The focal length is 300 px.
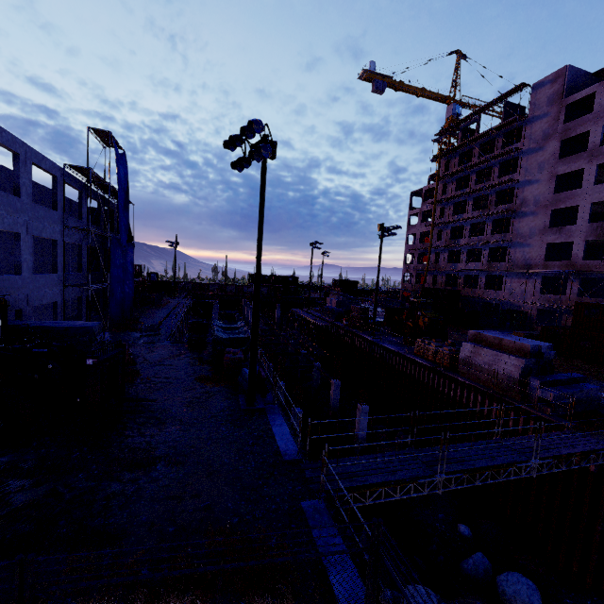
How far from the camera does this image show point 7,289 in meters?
15.0

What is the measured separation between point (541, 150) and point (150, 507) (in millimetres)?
51361

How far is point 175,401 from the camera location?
43.6ft

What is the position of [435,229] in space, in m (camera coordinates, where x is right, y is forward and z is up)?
(24.42, 55.22, 13.20)

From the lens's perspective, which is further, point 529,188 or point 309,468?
point 529,188

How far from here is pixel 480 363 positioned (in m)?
18.2

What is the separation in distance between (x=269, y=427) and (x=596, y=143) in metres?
44.5

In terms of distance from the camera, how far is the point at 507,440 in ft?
38.7

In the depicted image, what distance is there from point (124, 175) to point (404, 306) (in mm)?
47930

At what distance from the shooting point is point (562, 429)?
13438mm

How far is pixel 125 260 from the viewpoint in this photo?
95.8 ft

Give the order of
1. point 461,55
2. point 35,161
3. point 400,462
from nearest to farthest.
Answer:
point 400,462 < point 35,161 < point 461,55

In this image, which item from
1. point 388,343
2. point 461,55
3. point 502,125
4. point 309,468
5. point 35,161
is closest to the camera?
point 309,468

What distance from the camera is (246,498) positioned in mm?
7863

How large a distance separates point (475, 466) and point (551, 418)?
727 cm

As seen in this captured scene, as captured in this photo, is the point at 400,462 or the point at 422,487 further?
the point at 422,487

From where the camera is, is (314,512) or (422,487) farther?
(422,487)

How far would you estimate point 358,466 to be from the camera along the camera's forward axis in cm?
946

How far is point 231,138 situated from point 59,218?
597 inches

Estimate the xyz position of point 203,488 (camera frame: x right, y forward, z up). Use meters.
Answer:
(-2.63, 8.04, -4.96)

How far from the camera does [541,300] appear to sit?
122ft

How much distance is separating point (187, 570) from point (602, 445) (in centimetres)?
1574

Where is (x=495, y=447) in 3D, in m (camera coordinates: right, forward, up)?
(7.16, 11.16, -5.39)
